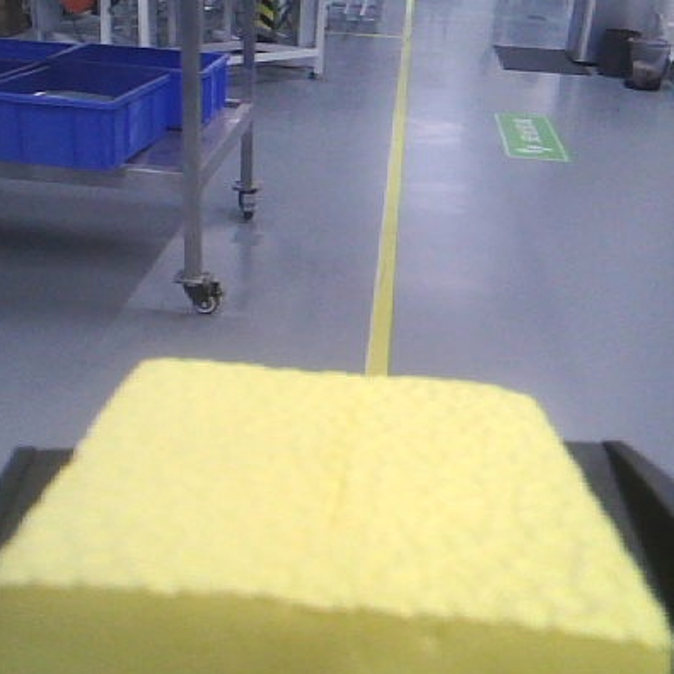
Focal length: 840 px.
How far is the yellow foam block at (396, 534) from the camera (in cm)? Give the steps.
Actual size ~ 5.7 cm
Endpoints: (16, 534), (616, 534)
Apparent size = 616 - 16 = 600 px
Depth = focal length * actual size / apparent size = 840 * 5.7 / 600 = 8.0 cm
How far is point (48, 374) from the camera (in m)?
1.893
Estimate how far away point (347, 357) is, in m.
2.016
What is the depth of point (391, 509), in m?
0.082
